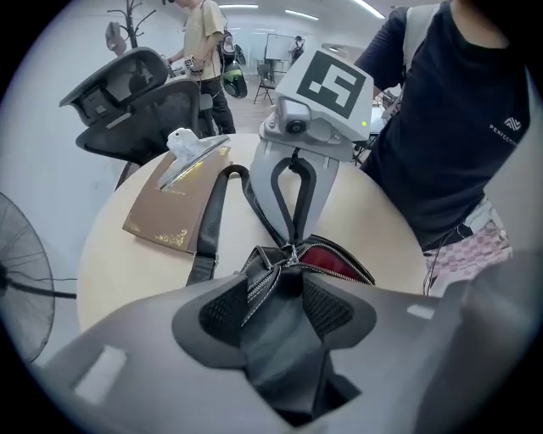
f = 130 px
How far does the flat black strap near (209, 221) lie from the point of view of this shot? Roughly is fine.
0.21 m or so.
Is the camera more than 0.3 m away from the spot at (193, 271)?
No
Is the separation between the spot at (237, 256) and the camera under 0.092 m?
No
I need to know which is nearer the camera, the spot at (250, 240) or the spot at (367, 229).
That's the spot at (250, 240).
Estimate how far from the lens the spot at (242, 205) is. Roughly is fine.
About 0.25 m from the camera.
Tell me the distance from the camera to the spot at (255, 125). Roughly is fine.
1.69 m or so.
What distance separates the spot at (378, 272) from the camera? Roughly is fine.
Roughly 0.22 m.
